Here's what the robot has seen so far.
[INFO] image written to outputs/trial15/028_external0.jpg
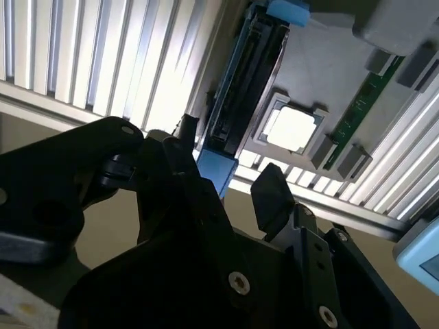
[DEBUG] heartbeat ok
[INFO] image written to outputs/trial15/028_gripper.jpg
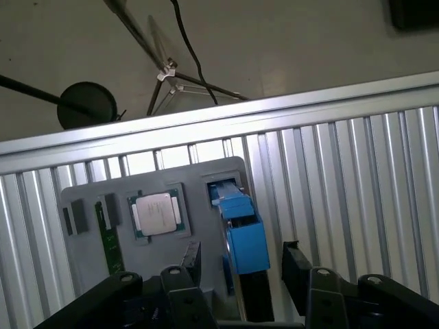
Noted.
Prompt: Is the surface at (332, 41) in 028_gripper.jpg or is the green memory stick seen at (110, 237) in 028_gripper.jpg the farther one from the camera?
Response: That's the surface at (332, 41) in 028_gripper.jpg.

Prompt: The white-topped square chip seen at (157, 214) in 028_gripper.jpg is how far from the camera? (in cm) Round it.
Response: Close to 29 centimeters.

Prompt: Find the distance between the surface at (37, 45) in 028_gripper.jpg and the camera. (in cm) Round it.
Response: Estimated at 113 centimeters.

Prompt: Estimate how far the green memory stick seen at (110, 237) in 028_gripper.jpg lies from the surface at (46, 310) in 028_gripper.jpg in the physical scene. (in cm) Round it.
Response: roughly 12 centimeters

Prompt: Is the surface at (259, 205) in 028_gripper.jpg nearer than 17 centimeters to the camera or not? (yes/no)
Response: No

